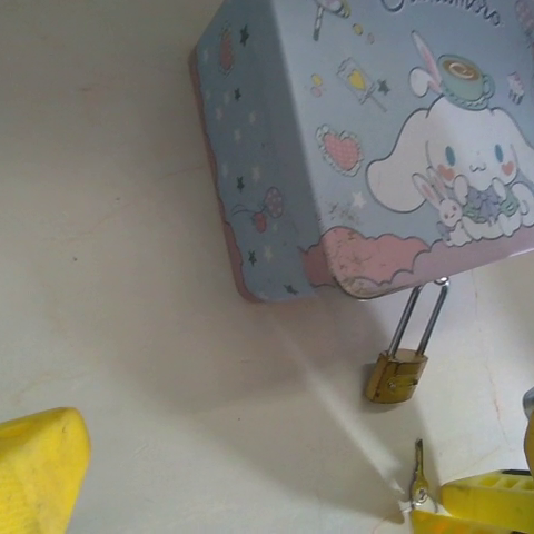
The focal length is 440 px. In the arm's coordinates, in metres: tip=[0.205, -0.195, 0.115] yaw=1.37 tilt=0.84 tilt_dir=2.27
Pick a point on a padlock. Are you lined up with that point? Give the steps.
Padlock: at (396, 373)
Where the gripper would land if it went straight down: (163, 389)
Error right in the picture ≈ 0.110 m
Error up in the picture ≈ 0.003 m
Picture right, in the arm's axes = (cos(yaw), sin(yaw)) = (cos(1.37), sin(1.37)) = (0.199, 0.980)
Picture up, in the arm's axes = (-sin(yaw), cos(yaw)) = (-0.980, 0.199)
Move = error right × picture right + error up × picture up = 0.110 × (0.199, 0.980) + 0.003 × (-0.980, 0.199) = (0.019, 0.108) m
Target = tip + move = (0.205, -0.195) + (0.019, 0.108) = (0.224, -0.087) m
Distance to move = √(0.019² + 0.108²) = 0.110 m
Lined up (within 0.02 m)? 0.110 ≥ 0.02, so no
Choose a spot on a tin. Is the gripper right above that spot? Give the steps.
Tin: at (387, 145)
Where the gripper would land if it went straight down: (163, 389)
Error right in the picture ≈ 0.052 m
Error up in the picture ≈ 0.088 m
Picture right, in the arm's axes = (cos(yaw), sin(yaw)) = (cos(1.37), sin(1.37)) = (0.199, 0.980)
Picture up, in the arm's axes = (-sin(yaw), cos(yaw)) = (-0.980, 0.199)
Move = error right × picture right + error up × picture up = 0.052 × (0.199, 0.980) + 0.088 × (-0.980, 0.199) = (-0.076, 0.068) m
Target = tip + move = (0.205, -0.195) + (-0.076, 0.068) = (0.129, -0.127) m
Distance to move = √((-0.076)² + 0.068²) = 0.102 m
Lined up (within 0.02 m)? 0.102 ≥ 0.02, so no
